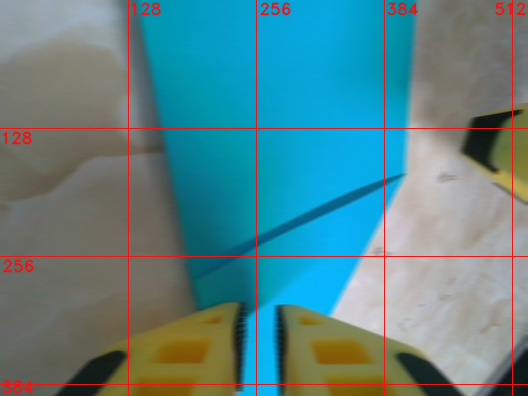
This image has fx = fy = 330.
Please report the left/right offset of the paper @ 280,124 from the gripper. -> Looks like 0.2 inches right.
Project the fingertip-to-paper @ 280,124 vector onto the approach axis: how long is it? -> About 1.0 inches.
